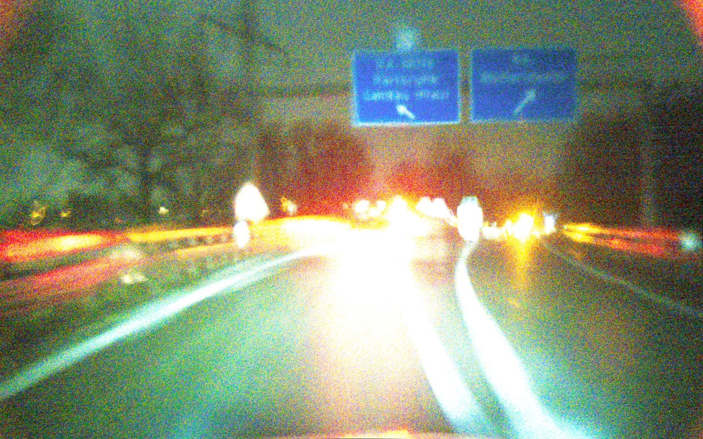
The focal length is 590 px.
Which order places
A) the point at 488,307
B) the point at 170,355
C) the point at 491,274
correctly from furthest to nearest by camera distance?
the point at 491,274
the point at 488,307
the point at 170,355

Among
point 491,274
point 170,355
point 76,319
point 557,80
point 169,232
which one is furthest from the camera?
point 557,80

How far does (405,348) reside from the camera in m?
7.20

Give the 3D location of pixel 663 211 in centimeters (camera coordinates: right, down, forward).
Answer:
(1282, -18, 2475)

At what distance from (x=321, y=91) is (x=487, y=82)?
22.8ft

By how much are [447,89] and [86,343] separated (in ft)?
66.0

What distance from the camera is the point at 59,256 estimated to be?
8119 mm

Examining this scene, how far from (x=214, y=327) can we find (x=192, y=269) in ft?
22.7

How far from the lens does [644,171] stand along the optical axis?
2508 centimetres

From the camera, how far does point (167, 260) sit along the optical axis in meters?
12.2

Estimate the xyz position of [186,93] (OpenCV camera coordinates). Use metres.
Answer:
(-6.33, -4.35, 21.93)

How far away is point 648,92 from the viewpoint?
81.4 ft

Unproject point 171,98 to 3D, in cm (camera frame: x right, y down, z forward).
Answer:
(-677, -406, 2155)

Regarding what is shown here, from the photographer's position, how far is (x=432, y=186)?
2493 cm

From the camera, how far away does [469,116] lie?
81.0 ft

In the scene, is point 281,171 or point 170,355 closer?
point 170,355

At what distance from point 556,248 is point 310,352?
65.5 ft

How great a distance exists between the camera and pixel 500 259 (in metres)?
25.2

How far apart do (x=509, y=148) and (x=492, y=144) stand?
2.41 ft

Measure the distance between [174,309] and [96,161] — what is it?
589 inches

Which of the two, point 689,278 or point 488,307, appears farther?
point 689,278

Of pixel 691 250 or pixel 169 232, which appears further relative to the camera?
pixel 691 250

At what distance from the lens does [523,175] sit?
24.9 m
